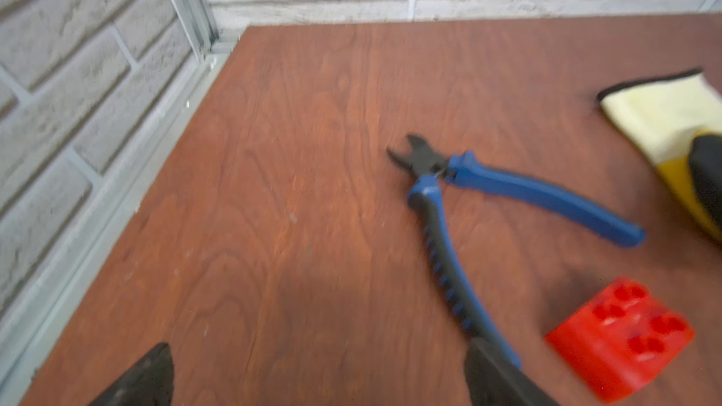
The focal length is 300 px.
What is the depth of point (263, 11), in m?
0.42
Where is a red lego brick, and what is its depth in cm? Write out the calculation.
Position in the image: (625, 335)
Endpoints: (579, 375), (659, 302)
Apparent span = sqrt((659 - 579)**2 + (375 - 302)**2) = 108 px
Physical span ~ 4.9 cm
Distance from the camera = focal length * physical span / apparent span = 300 * 4.9 / 108 = 13.6 cm
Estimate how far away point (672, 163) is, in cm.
19.4
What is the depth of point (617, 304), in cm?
14.0
